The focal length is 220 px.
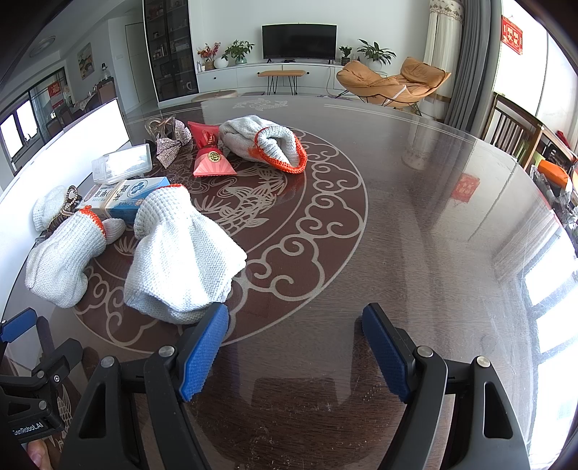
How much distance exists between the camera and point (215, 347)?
9.9 centimetres

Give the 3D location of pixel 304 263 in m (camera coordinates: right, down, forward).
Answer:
(0.008, 0.011, 0.153)

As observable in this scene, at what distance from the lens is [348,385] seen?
10.3 centimetres

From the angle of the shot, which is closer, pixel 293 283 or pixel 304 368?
pixel 304 368

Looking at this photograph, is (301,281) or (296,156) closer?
(301,281)

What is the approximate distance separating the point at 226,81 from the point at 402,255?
3.239m

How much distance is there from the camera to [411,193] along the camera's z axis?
0.670ft

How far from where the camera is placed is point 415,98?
4.286 ft

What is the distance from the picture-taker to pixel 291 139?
7.70 inches

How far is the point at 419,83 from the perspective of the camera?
1320 mm

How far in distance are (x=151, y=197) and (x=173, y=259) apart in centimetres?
6.5

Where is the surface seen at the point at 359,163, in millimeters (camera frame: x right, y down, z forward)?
(78, -98, 236)

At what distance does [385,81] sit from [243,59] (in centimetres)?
206.6

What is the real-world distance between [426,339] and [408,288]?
0.126 ft

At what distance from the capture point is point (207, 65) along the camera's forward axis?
217.3cm

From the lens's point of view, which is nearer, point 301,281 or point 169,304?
point 169,304

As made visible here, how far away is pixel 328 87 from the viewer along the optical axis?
216.3 cm

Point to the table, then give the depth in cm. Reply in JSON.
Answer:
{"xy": [415, 224], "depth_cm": 17.6}
